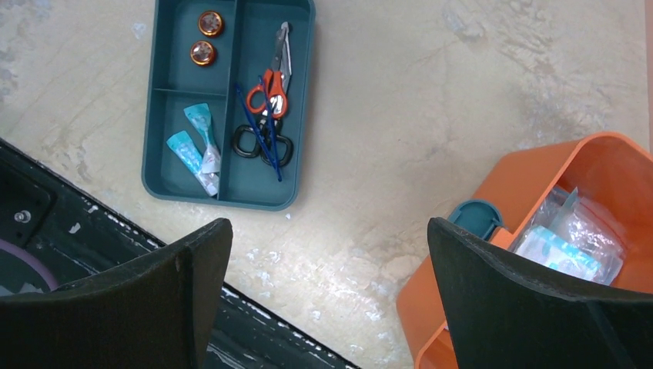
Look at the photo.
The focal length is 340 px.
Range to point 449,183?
In this image, the depth of point 449,183 is roughly 34.4 centimetres.
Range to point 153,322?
In this image, the depth of point 153,322 is roughly 8.5 centimetres.
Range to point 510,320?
In this image, the depth of point 510,320 is roughly 8.1 centimetres.
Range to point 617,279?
In this image, the depth of point 617,279 is roughly 30.9 centimetres.
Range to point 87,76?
In this image, the depth of point 87,76 is roughly 35.4 centimetres.
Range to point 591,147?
In this image, the depth of point 591,147 is roughly 23.7 centimetres.
